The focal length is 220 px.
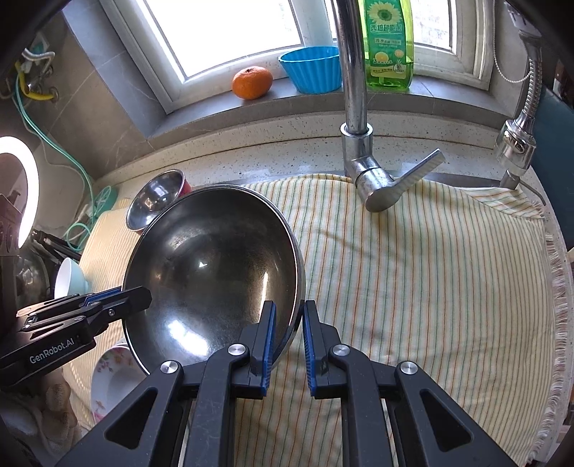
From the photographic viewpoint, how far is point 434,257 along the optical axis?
0.638 ft

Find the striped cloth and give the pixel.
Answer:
(431, 273)

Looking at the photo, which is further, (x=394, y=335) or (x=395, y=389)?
(x=394, y=335)

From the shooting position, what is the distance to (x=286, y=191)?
0.903 feet

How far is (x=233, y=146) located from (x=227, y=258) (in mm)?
319

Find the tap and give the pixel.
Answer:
[359, 108]

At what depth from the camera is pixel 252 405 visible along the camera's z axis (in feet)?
0.575

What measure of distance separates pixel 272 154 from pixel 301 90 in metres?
0.128

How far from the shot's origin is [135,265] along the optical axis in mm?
150

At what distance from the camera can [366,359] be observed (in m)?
0.071

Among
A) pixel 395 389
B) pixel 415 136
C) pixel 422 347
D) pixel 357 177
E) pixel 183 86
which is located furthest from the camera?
pixel 183 86

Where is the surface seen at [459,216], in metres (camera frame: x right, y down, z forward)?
(0.201, -0.040, 0.204)

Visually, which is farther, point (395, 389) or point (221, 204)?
point (221, 204)

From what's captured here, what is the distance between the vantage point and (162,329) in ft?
0.480

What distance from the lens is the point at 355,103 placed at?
0.171 meters

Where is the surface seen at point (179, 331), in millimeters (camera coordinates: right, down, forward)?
(-85, 64, 150)

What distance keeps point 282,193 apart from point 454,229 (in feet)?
0.703

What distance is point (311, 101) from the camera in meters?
0.309

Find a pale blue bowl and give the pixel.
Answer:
[72, 278]

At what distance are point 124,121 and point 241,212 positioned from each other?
17.95 inches
